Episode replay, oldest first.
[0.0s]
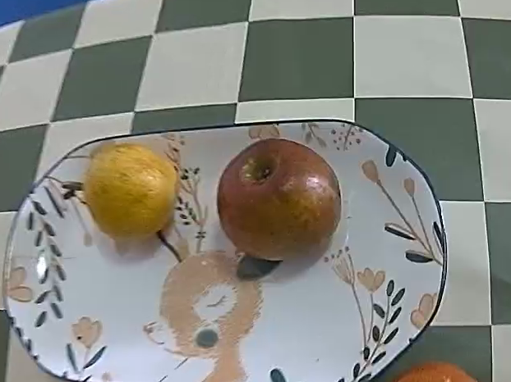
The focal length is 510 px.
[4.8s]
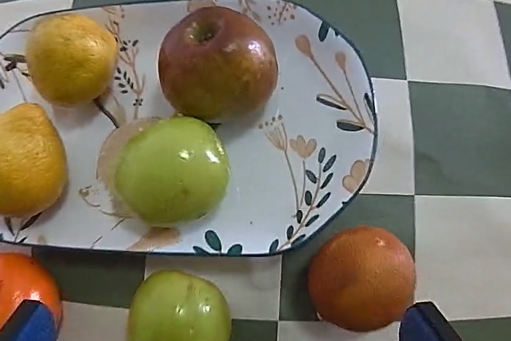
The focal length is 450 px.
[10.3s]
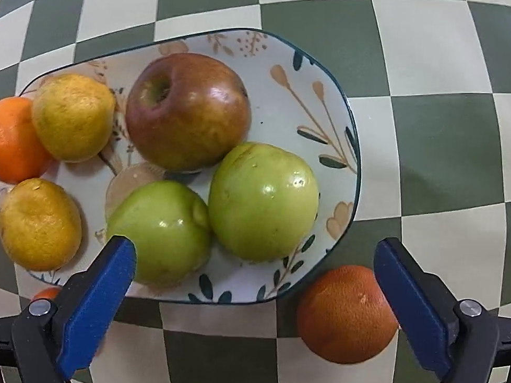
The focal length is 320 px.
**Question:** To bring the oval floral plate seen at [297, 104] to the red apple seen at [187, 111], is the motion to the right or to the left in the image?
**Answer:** left

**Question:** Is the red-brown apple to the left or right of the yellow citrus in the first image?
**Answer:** right

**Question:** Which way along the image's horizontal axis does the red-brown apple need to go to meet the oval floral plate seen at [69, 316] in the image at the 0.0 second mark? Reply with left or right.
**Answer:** left

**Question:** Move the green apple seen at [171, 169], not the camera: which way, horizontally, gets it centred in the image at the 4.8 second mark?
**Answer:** right

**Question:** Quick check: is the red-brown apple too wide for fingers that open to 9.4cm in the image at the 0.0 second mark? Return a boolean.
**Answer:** false

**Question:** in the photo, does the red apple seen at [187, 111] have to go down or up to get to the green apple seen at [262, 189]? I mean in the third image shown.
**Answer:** down

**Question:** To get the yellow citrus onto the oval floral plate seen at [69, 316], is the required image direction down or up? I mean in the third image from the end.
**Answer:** down

